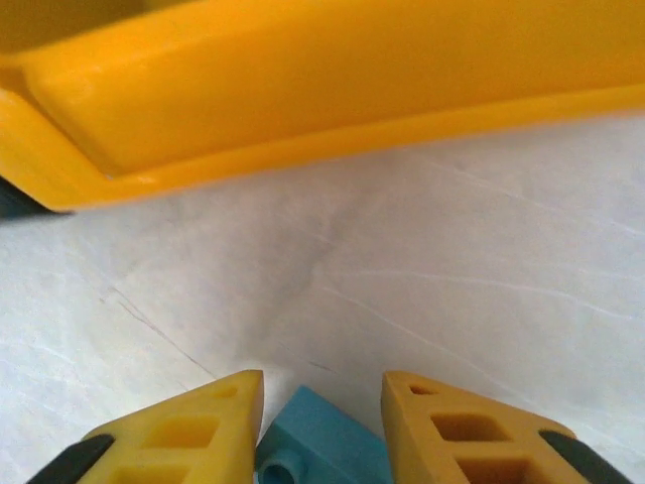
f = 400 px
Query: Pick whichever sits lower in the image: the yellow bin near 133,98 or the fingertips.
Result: the fingertips
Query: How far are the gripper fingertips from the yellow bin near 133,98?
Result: ~73 mm
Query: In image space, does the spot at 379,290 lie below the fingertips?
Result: no
